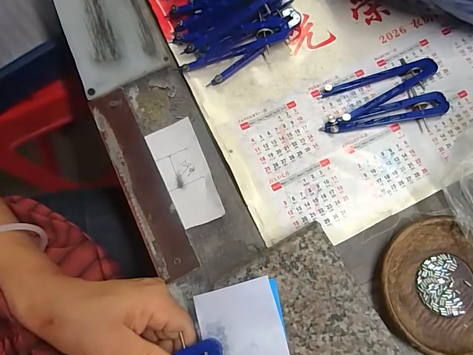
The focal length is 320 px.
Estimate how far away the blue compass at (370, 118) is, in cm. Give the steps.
Edges: (319, 129), (449, 106)
Real size ≈ 13.3 cm
Apparent size = sqrt((449 - 319)^2 + (129 - 106)^2) = 132 px
Distance = focal length * real size / apparent size = 320 * 13.3 / 132 = 32.2 cm
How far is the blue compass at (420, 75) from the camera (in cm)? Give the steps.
Edges: (322, 97), (436, 64)
Real size ≈ 12.3 cm
Apparent size = sqrt((436 - 322)^2 + (97 - 64)^2) = 119 px
Distance = focal length * real size / apparent size = 320 * 12.3 / 119 = 33.1 cm
